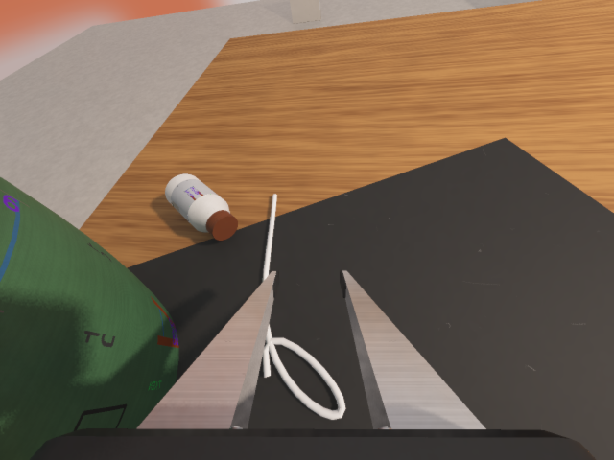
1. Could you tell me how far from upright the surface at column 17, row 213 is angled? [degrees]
0°.
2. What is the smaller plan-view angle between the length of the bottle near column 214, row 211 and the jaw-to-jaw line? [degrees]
43°.
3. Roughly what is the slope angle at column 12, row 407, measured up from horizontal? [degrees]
87°.
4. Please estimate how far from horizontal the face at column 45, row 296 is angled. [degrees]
87°.
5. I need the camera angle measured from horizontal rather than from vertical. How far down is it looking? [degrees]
55°.
